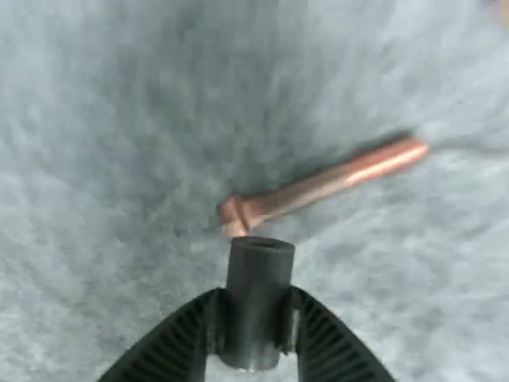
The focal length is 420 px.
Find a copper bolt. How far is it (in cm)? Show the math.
Position in the image: (324, 185)
Opposite edges: (220, 221), (427, 148)
Apparent size = √((427 - 220)² + (221 - 148)²) = 219 px
Physical size ≈ 7.5 cm
Distance = focal length × physical size / apparent size = 420 × 7.5 / 219 = 14.4 cm
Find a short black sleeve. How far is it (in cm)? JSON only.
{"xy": [259, 274], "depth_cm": 11.8}
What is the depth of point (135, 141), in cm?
15.1
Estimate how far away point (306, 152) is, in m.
0.149
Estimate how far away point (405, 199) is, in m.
0.150
